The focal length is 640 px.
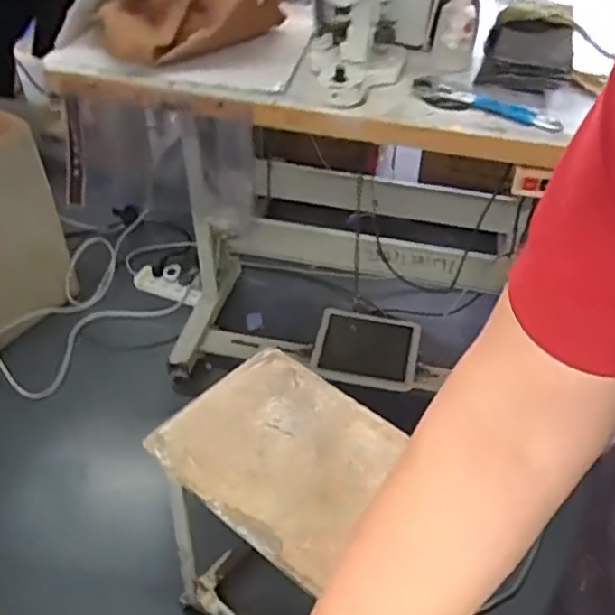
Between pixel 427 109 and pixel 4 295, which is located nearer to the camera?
pixel 427 109

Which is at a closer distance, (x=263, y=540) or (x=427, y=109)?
(x=263, y=540)

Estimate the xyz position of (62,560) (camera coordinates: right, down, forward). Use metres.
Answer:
(-0.522, 0.543, 1.396)

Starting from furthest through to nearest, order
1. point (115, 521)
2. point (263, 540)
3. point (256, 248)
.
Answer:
point (256, 248), point (115, 521), point (263, 540)

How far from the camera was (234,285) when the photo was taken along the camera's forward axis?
170.2 cm

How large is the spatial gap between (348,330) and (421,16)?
27.11 inches

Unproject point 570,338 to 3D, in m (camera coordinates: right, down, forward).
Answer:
(0.111, 0.013, 0.263)

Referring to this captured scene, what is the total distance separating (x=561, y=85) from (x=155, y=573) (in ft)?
4.17

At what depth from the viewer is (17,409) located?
149.4 centimetres

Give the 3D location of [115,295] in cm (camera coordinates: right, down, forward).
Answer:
(-50.1, -2.9, 172.4)

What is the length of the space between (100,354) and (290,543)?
994mm

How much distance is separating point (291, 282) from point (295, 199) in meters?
0.25

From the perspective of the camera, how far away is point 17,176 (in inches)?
58.21

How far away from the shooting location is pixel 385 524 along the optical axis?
12.38 inches

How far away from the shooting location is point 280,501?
79.6 cm

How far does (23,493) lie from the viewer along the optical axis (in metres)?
1.43

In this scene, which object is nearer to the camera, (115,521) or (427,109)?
(427,109)

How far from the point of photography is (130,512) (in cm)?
147.5

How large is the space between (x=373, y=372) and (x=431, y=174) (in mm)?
693

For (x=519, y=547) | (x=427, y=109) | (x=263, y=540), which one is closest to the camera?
(x=519, y=547)

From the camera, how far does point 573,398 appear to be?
0.28 meters

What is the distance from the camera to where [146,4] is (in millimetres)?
1091

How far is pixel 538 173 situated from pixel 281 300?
88.3cm
